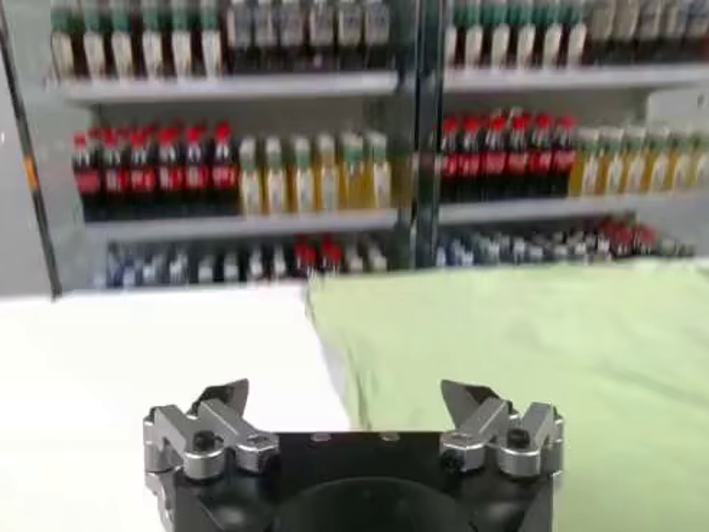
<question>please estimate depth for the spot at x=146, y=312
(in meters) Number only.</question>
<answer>0.543</answer>
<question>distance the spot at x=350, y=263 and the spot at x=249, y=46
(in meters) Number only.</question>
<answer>0.644</answer>
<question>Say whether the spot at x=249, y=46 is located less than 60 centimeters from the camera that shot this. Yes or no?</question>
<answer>no</answer>
